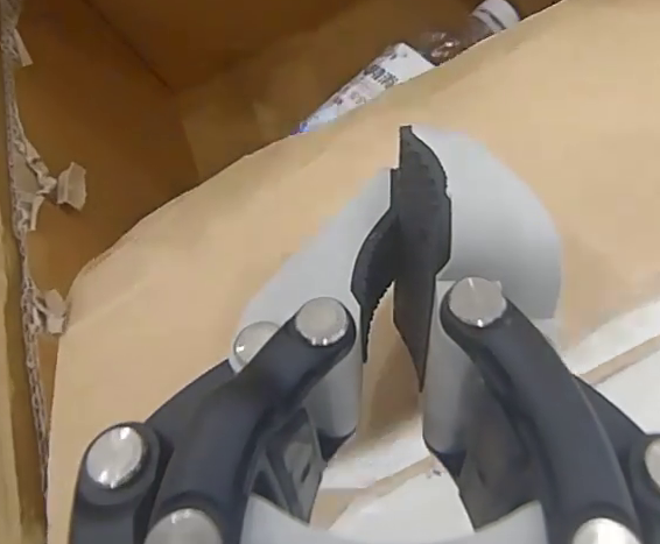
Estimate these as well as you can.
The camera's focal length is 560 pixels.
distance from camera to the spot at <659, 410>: 0.240m.
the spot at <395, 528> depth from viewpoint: 0.254m.
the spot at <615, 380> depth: 0.251m.
